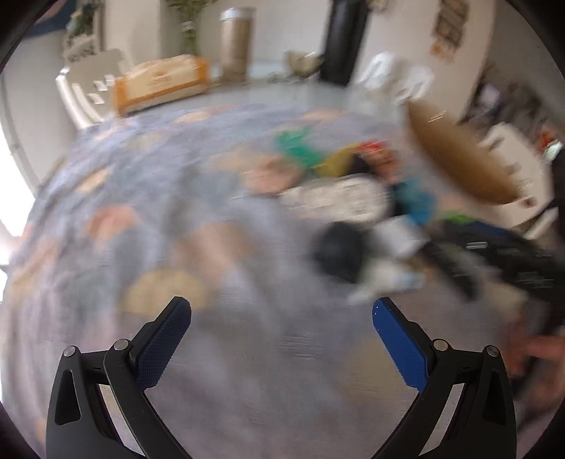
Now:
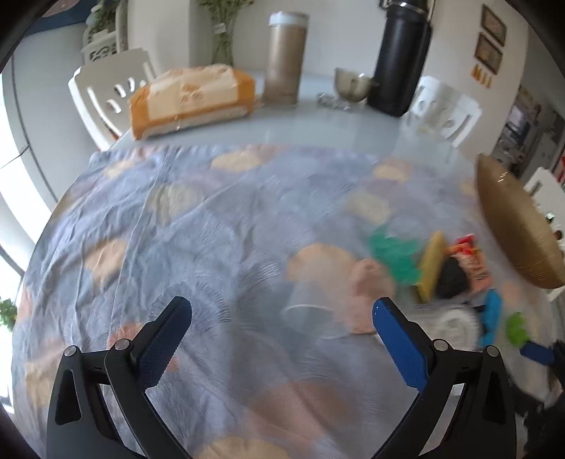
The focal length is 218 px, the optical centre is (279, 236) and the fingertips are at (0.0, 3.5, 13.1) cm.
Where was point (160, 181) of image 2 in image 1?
[136, 134]
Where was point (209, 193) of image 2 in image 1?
[172, 134]
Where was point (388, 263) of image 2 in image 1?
[298, 158]
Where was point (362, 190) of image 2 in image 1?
[289, 125]
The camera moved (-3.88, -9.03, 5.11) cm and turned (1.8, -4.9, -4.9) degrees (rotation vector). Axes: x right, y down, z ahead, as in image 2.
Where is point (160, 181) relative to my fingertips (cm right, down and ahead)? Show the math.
Same point in image 1: (136, 134)
Lens distortion: too large to triangulate
Depth by eye: about 19.8 cm
Right of the camera: about -12.5 cm
Down from the camera: about -5.7 cm
Offset = (right, down, depth) - fingertips = (-12.5, -5.7, 19.8) - (0.0, 3.5, 13.1) = (-12.5, -9.2, 6.7) cm
Would the fingertips close on that exact spot? no
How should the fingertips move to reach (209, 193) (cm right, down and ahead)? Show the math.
Same point in image 1: (172, 134)
Lens distortion: too large to triangulate
Depth by eye: about 19.1 cm
Right of the camera: about -6.5 cm
Down from the camera: about -4.0 cm
Offset = (right, down, depth) - fingertips = (-6.5, -4.0, 19.1) - (0.0, 3.5, 13.1) = (-6.5, -7.5, 6.0) cm
Would the fingertips close on that exact spot? no
